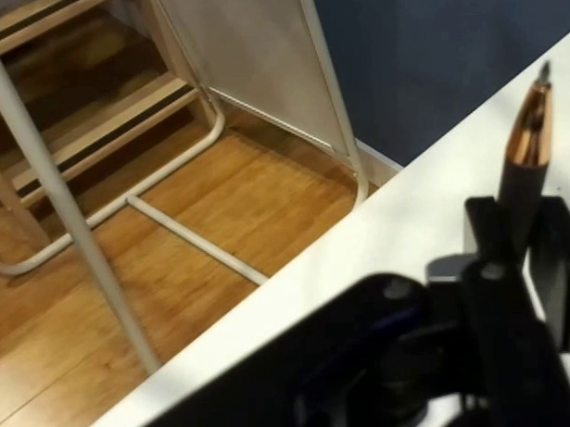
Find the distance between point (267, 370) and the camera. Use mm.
From where the picture was taken, point (267, 370) is about 102 millimeters away.
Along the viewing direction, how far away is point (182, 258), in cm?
From the lens, point (182, 258) is about 127.6 centimeters away.
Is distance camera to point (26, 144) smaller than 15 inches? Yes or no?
no
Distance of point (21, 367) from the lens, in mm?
Point (21, 367) is at a depth of 1182 millimeters.
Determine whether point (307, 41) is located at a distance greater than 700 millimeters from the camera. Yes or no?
yes
